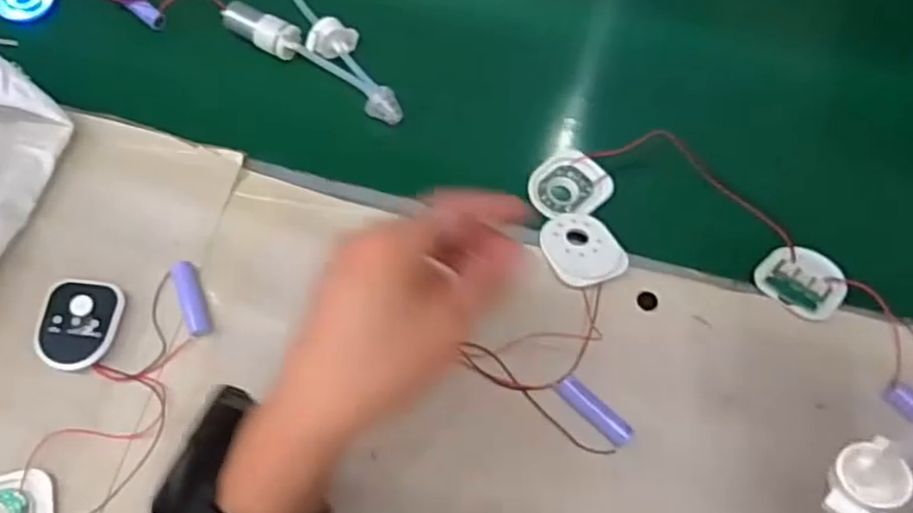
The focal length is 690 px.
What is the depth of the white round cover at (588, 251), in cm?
45.5
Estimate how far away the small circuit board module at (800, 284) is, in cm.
45.0
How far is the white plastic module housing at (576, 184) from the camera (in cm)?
48.6
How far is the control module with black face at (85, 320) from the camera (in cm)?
42.9
